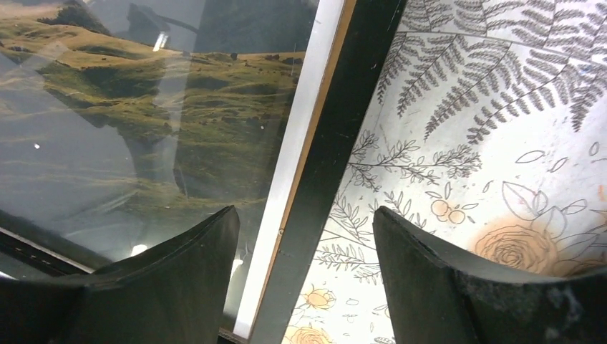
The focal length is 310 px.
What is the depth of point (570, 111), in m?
0.143
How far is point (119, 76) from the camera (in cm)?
19.6
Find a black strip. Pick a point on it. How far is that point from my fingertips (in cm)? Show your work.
Where the fingertips would meet: pixel (304, 213), depth ≈ 14.9 cm
Black strip: pixel (376, 16), depth ≈ 14.4 cm
Ahead = object depth - fingertip depth = 14.4 - 14.9 = -0.5 cm
Right of the fingertips ≈ 3.3 cm
Down from the fingertips ≈ -9.3 cm
Total distance = √(ahead² + right² + down²) = √((-0.5)² + 3.3² + (-9.3)²) = 9.9 cm
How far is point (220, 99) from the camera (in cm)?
18.4
